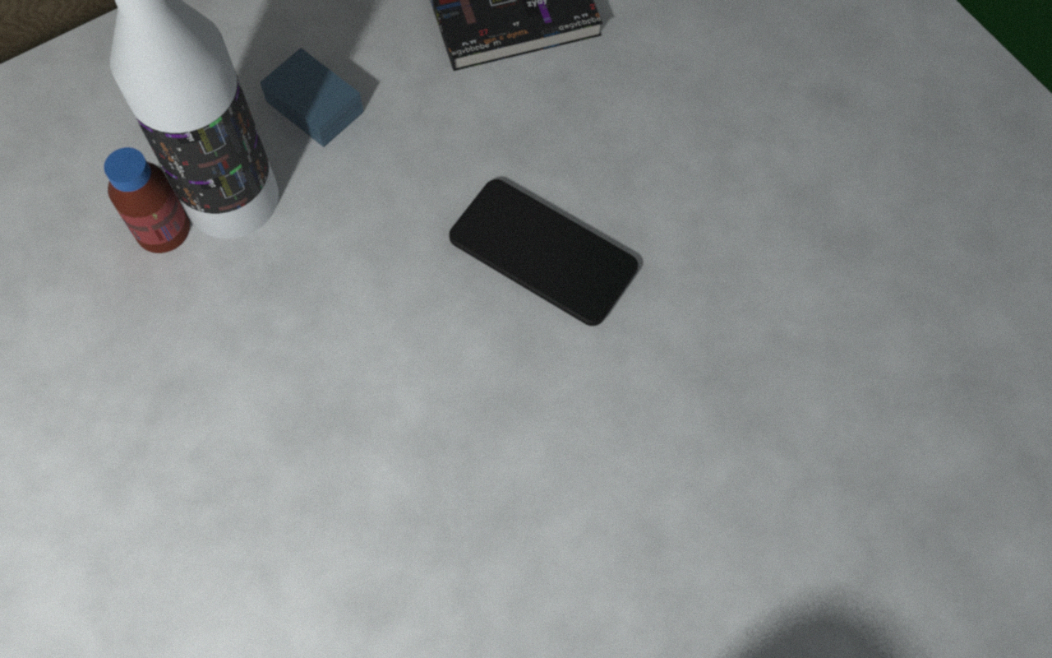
camera range to the spot at (x=241, y=159): 83 cm
the block at (x=312, y=97)–the phone at (x=544, y=252) distance: 23 cm
camera-to-spot at (x=479, y=524) distance: 82 cm
true distance the spot at (x=870, y=262) to the bottle at (x=145, y=201): 56 cm
the bottle at (x=145, y=201) depth estimate: 84 cm
the spot at (x=479, y=524)–the spot at (x=1047, y=132) distance: 58 cm
the phone at (x=544, y=252) depth: 90 cm
